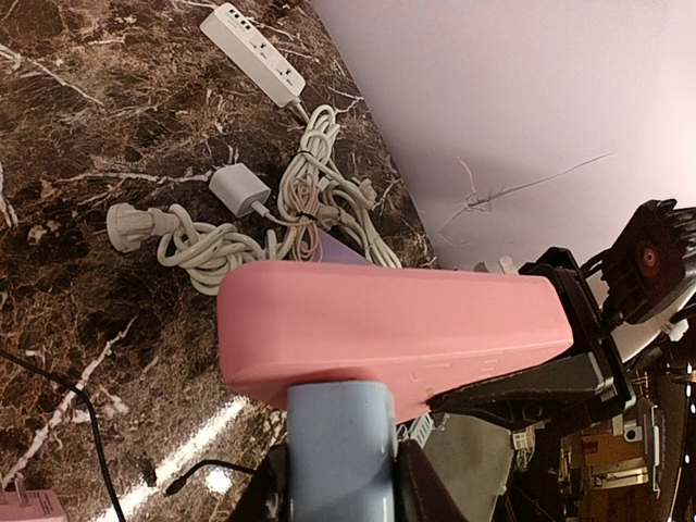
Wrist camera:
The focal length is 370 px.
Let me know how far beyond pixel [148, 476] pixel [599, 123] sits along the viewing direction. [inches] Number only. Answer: 12.5
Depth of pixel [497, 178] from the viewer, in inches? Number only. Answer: 26.7
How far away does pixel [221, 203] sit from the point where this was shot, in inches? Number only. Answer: 13.7
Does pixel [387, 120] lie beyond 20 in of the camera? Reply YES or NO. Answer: YES
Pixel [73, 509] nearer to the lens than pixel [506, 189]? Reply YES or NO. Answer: YES
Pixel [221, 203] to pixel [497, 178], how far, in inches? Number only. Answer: 21.7
